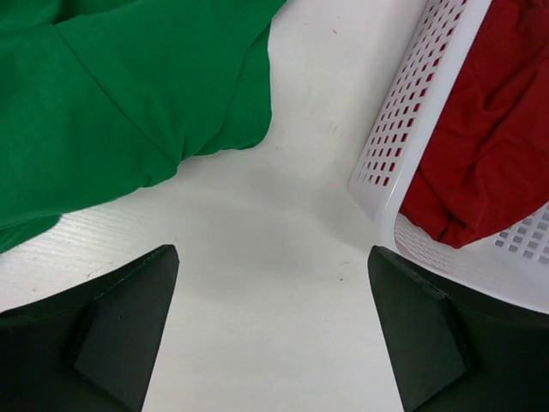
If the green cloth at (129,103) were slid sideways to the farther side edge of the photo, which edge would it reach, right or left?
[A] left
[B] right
B
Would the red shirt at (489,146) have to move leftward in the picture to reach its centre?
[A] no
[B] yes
B
